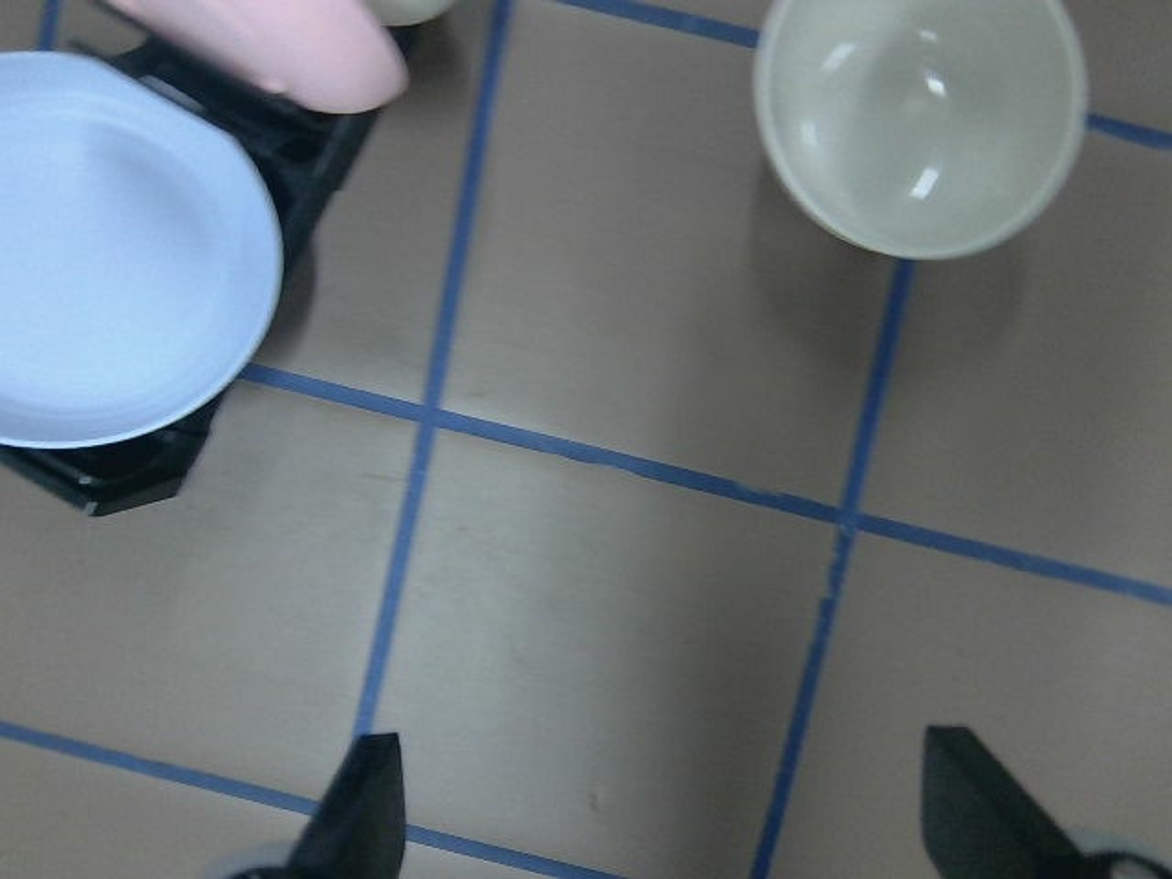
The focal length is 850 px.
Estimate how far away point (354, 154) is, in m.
0.464
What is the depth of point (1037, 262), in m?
0.471
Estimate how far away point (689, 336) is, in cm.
47.3
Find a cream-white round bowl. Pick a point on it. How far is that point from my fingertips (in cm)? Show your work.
Where the fingertips would meet: pixel (656, 747), depth ≈ 16.0 cm
Cream-white round bowl: pixel (922, 123), depth ≈ 45.8 cm
Forward = object depth − fingertip depth = 45.8 − 16.0 = 29.8 cm
Right of the fingertips ≈ 16.6 cm
Down from the fingertips ≈ -23.0 cm
Straight-line distance = √(forward² + right² + down²) = √(29.8² + 16.6² + (-23.0)²) = 41.1 cm
